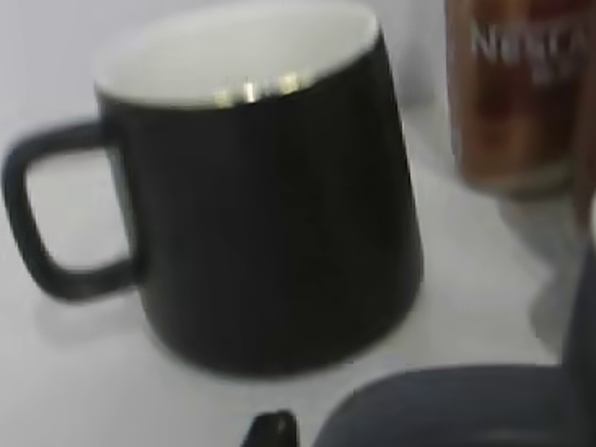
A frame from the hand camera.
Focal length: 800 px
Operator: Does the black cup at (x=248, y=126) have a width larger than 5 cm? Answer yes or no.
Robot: Yes
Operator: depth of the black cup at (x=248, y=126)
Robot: 192 mm, roughly.
